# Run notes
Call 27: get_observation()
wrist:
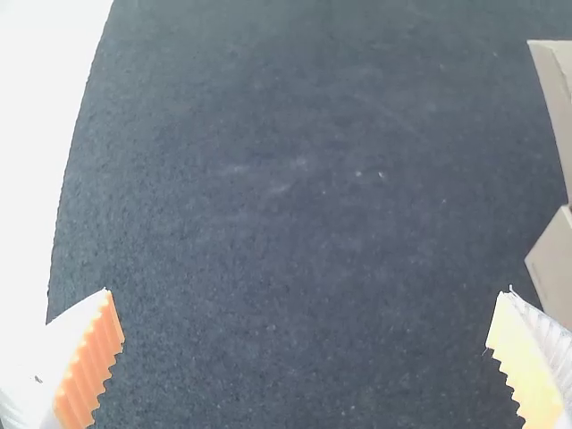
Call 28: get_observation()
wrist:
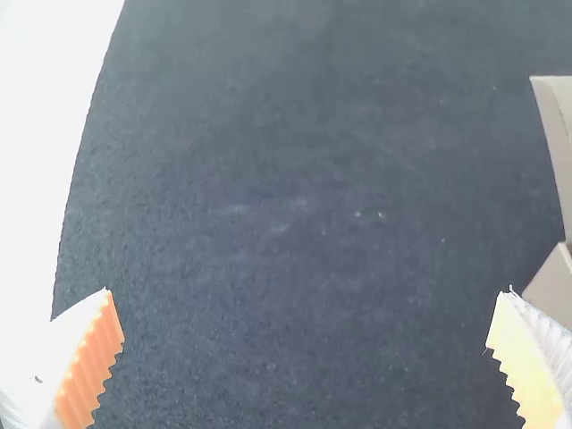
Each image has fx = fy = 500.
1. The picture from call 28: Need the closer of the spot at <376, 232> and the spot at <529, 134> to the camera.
The spot at <376, 232>.
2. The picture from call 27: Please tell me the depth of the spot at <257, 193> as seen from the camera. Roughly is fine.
42 cm.
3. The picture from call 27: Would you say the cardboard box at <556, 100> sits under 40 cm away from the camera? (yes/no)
Yes.
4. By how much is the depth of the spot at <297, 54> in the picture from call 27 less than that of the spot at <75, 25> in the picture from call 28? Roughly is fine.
15 cm.
